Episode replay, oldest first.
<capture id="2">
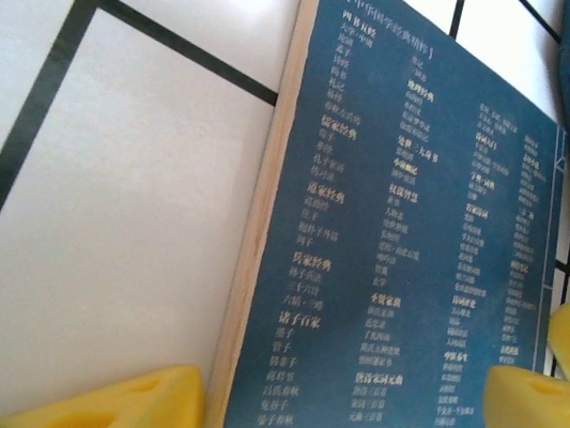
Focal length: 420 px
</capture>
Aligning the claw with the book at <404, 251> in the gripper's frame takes 1.7 centimetres to the right and 1.4 centimetres up.
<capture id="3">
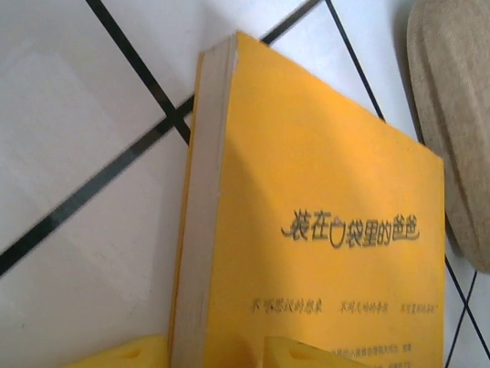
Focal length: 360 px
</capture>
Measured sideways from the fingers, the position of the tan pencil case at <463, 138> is 11.8 centimetres to the right.
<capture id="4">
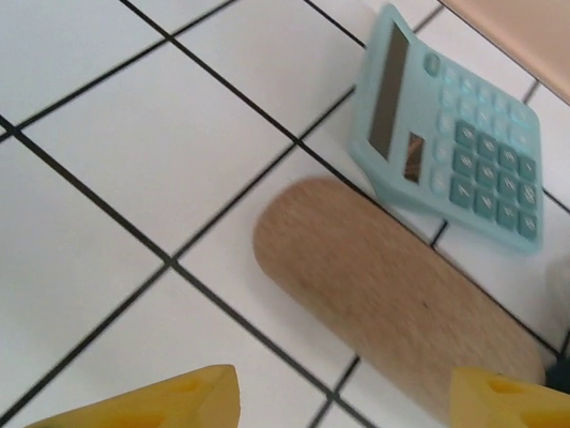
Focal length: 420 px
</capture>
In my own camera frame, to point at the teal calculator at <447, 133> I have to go up.
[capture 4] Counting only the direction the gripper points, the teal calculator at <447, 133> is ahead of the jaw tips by 18.6 centimetres.
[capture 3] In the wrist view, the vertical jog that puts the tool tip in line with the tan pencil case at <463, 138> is 3.2 centimetres up.
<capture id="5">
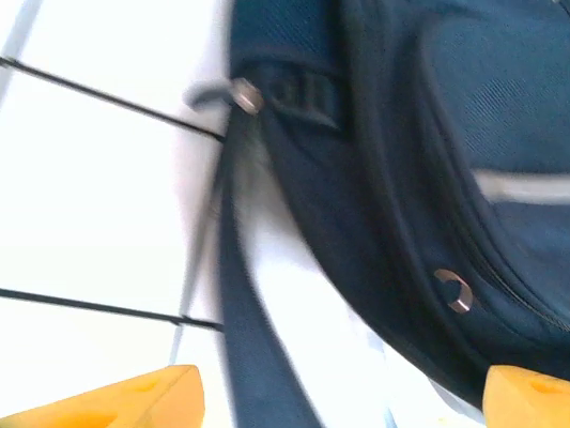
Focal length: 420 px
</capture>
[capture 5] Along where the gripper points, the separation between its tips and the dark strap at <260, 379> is 7.1 centimetres.
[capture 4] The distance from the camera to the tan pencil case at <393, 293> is 18.7 centimetres.
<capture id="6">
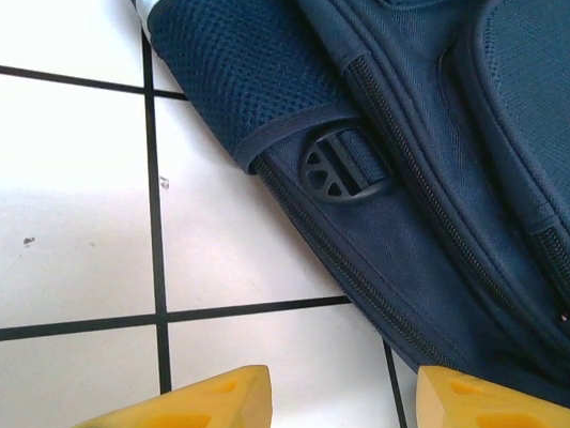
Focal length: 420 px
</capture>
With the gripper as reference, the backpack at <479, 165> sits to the right.
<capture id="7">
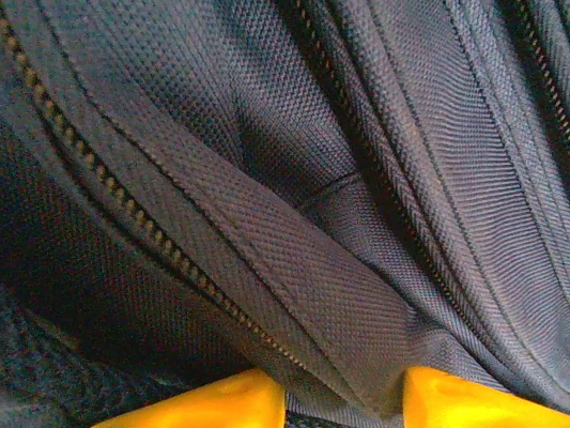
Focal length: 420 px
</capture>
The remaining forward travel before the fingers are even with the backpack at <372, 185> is 1.4 centimetres.
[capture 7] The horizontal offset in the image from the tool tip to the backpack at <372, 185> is 0.6 centimetres to the right.
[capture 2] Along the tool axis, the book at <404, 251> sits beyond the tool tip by 3.6 centimetres.
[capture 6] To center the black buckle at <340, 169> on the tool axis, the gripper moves 0.1 centimetres to the left and 2.1 centimetres up.
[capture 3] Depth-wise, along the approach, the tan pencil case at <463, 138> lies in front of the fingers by 10.1 centimetres.
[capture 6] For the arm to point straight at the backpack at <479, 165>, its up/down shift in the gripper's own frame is 2.5 centimetres up.
